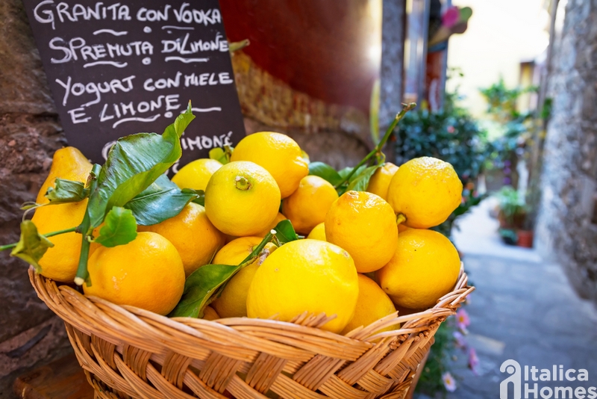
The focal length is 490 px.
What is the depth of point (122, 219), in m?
0.32
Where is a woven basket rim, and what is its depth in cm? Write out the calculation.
Position in the image: (240, 322)
Opposite edges: (40, 298), (452, 313)
Apparent size = √((452 - 40)² + (313 - 298)²) = 412 px
Real size ≈ 27.6 cm
Depth = focal length · real size / apparent size = 490 · 27.6 / 412 = 32.8 cm
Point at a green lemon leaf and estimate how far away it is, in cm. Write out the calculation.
Position in the image: (136, 166)
Opposite edges: (89, 211), (191, 112)
Apparent size = √((191 - 89)² + (211 - 112)²) = 142 px
Real size ≈ 10.8 cm
Depth = focal length · real size / apparent size = 490 · 10.8 / 142 = 37.3 cm
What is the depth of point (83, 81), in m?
0.50
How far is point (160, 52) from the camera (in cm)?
55.0
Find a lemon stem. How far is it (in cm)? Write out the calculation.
Position in the image: (380, 143)
Opposite edges: (337, 187), (413, 102)
Apparent size = √((413 - 337)² + (187 - 102)²) = 114 px
Real size ≈ 11.0 cm
Depth = focal length · real size / apparent size = 490 · 11.0 / 114 = 47.3 cm
